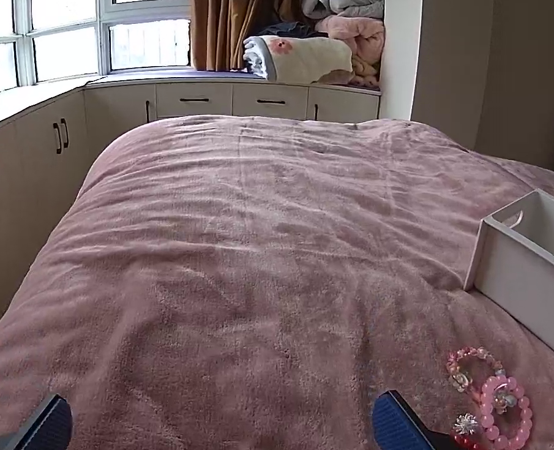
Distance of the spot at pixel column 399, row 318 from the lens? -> 348 mm
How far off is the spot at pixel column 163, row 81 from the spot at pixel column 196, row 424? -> 1697 mm
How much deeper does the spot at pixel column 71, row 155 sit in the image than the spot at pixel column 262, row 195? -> 889 mm
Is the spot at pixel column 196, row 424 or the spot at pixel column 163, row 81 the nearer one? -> the spot at pixel column 196, row 424
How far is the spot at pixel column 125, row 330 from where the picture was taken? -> 281 mm
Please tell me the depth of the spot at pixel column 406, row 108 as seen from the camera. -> 1562 mm
